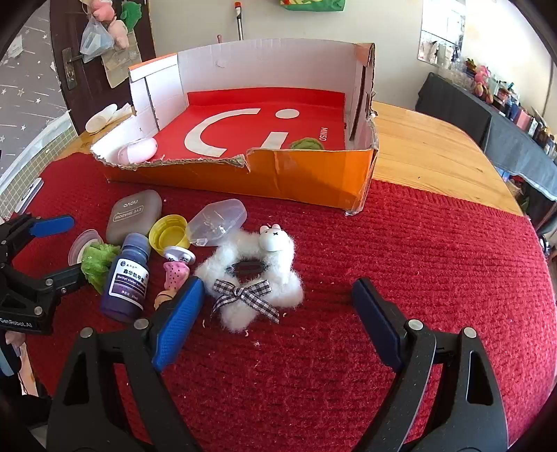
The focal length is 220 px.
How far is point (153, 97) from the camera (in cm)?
23.1
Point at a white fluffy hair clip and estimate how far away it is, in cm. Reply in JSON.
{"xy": [240, 301], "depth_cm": 9.9}
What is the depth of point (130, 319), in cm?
8.9
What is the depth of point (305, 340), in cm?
9.8
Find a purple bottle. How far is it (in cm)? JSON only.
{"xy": [122, 300], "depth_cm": 8.8}
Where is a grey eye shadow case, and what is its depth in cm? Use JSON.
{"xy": [136, 212], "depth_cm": 13.6}
